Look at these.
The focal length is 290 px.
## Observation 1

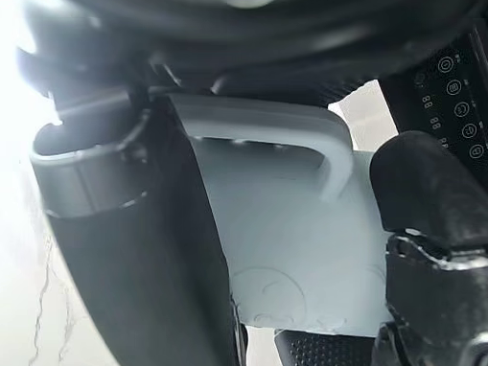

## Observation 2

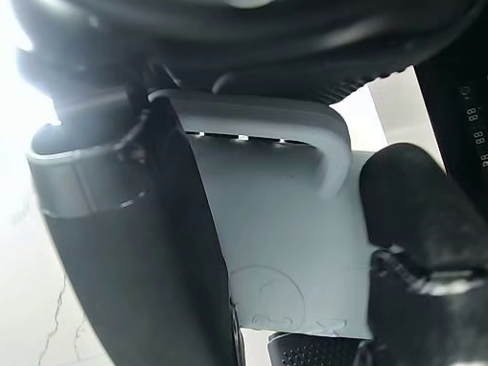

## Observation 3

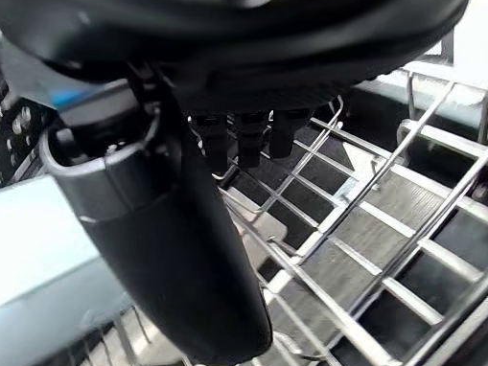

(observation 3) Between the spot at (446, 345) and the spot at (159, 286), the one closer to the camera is the spot at (159, 286).
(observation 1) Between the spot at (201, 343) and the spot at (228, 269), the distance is 0.9 inches.
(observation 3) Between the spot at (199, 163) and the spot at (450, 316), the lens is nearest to the spot at (199, 163).
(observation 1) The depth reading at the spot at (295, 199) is 3.5 inches.
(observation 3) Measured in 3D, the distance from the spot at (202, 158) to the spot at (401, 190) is 5.3 inches.
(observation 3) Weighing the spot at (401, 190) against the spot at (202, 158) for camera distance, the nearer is the spot at (202, 158).
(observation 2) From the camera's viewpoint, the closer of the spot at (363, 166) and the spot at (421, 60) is the spot at (421, 60).
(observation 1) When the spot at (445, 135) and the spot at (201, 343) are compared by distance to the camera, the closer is the spot at (201, 343).
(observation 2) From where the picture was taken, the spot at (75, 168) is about 2.0 inches away.
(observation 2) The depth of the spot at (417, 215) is 2.8 inches.
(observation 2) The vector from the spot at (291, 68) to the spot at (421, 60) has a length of 1.0 inches.
